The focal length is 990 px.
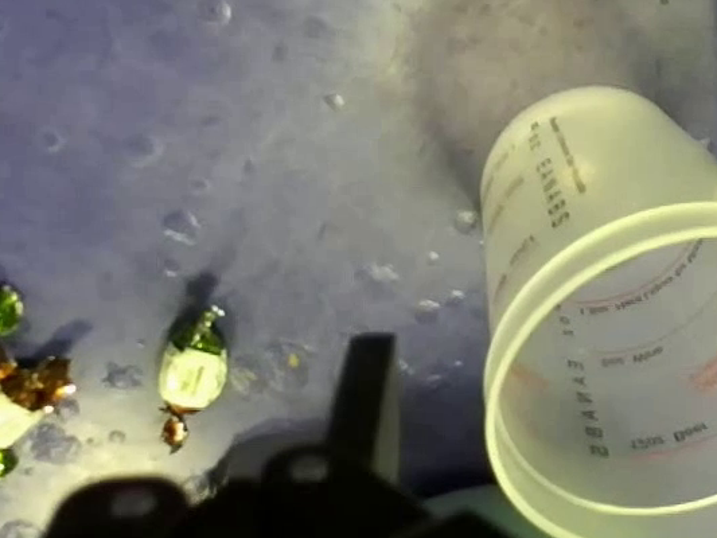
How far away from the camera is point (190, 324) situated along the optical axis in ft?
1.063

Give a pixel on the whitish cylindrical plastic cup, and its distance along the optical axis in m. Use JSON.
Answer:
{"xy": [682, 336], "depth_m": 0.255}

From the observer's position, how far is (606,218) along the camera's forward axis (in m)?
0.200

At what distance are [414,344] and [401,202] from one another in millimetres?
54

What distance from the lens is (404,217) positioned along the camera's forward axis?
307 mm

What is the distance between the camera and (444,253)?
31.4 cm

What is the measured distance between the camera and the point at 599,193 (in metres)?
0.213

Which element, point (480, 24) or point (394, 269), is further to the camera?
point (394, 269)

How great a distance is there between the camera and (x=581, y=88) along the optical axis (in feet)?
0.938

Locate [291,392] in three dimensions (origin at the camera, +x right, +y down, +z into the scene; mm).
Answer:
(-22, 42, 341)

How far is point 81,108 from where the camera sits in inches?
11.42

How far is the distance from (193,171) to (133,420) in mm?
97

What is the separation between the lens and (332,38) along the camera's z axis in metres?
0.279

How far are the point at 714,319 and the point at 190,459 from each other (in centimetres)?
19.2

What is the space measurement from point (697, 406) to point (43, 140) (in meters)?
0.196

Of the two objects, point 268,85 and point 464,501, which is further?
point 464,501

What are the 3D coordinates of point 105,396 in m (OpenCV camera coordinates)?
(-0.083, 0.042, 0.342)
